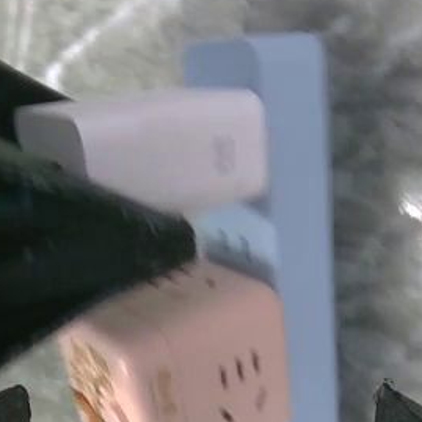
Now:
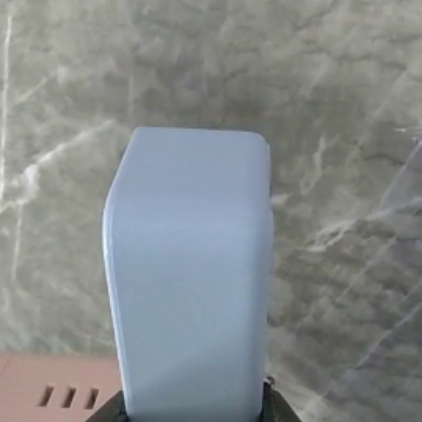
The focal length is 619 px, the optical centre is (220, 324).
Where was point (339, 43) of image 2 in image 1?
out of view
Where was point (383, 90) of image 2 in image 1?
out of view
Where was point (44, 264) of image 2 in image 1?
hidden
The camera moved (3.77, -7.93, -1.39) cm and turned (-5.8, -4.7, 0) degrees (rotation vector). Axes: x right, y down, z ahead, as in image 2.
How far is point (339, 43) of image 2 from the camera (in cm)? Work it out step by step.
In image 1: out of view, so can't triangulate
Depth: about 16.9 cm
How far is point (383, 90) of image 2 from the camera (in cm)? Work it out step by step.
In image 1: out of view, so can't triangulate
Depth: about 16.5 cm
